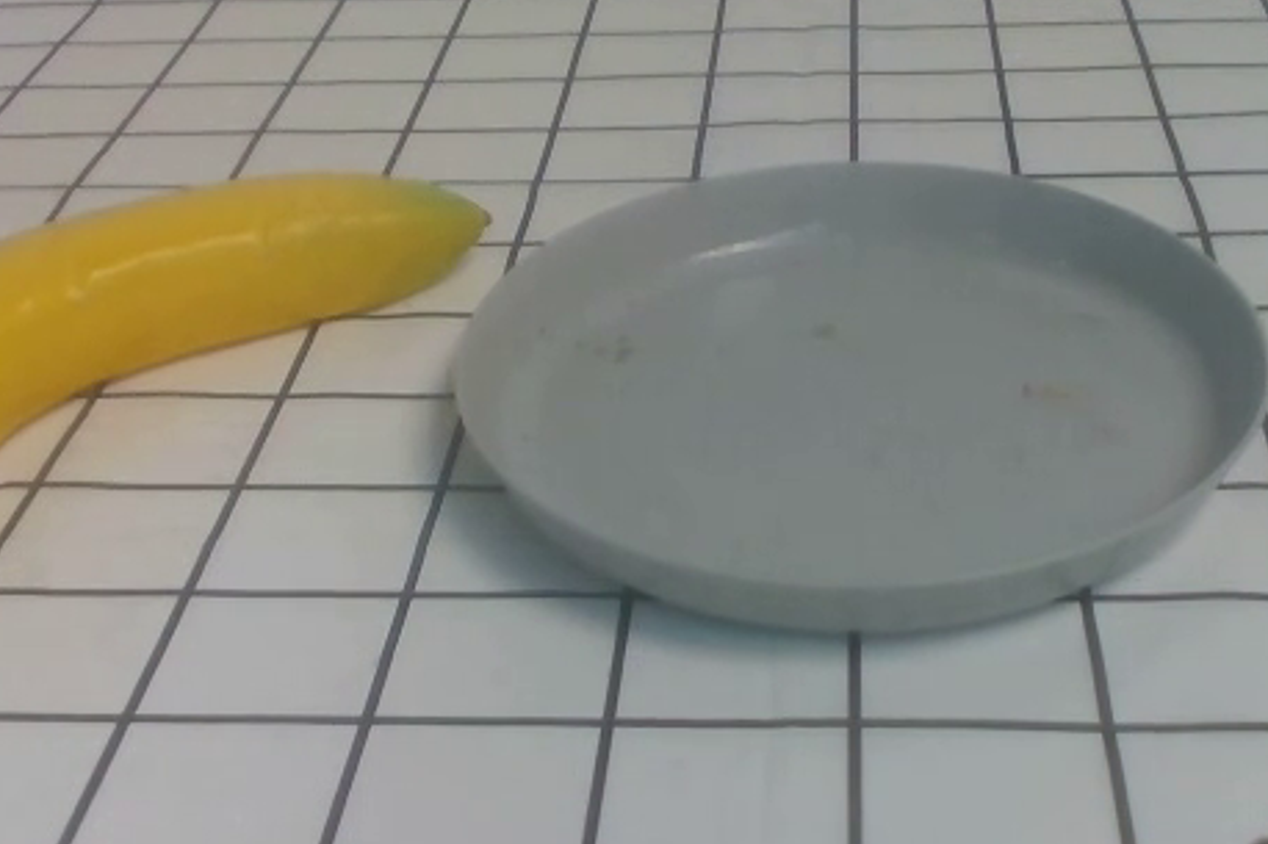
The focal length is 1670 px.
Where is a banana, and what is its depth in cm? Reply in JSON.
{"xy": [112, 278], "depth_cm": 41.1}
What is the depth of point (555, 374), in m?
0.429
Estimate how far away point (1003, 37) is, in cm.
60.4
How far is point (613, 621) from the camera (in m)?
0.362
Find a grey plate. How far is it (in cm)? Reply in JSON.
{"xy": [859, 402], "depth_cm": 41.5}
